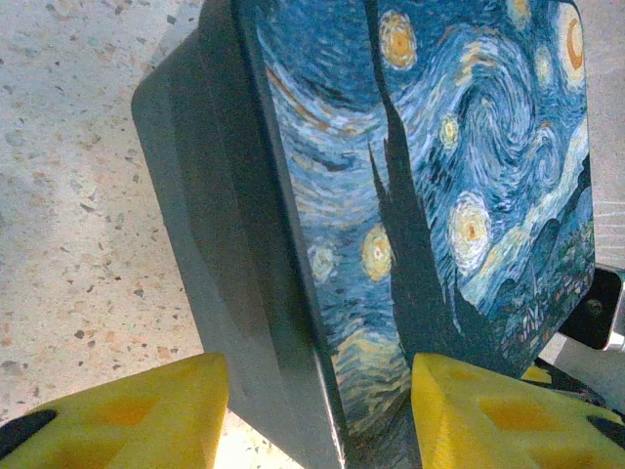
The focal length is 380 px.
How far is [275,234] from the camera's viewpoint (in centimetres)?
7.1

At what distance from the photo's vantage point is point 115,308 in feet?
0.386

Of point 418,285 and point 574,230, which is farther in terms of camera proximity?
point 574,230

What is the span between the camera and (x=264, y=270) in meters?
0.079

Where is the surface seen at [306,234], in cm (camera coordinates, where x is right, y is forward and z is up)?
(-0.1, 7.0, 0.0)

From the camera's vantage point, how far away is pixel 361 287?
0.261 ft

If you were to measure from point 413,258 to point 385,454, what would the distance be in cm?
4.6

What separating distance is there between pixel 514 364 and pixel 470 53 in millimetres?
100

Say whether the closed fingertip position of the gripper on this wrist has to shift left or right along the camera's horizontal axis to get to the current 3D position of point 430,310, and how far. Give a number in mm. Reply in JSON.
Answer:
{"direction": "right", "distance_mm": 28}

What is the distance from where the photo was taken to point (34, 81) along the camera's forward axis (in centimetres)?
10.3

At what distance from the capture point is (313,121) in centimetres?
7.0

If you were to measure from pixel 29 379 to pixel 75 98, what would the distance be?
81 mm

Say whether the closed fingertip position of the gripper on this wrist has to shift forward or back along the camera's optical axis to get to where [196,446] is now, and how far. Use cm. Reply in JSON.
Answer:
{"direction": "back", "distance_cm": 2.0}

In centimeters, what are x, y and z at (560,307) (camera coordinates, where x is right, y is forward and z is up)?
(10.0, 15.3, -3.0)

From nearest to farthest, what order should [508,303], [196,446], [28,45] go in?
[196,446], [28,45], [508,303]

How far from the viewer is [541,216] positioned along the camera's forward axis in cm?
13.7

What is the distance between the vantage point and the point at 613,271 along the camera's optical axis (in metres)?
0.190

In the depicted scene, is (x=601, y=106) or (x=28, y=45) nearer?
(x=28, y=45)

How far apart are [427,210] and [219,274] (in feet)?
0.182

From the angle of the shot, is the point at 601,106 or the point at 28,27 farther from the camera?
the point at 601,106

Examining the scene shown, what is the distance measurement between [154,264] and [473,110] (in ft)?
0.354

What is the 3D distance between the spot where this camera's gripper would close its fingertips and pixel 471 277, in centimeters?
5.1

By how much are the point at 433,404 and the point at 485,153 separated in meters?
0.071

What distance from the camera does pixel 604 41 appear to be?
434mm

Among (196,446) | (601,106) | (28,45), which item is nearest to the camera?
(196,446)

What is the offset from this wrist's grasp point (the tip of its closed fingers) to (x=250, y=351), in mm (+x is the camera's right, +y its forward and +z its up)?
(-18, 7, 3)

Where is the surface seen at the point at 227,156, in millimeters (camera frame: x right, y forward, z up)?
(-17, 76, 16)
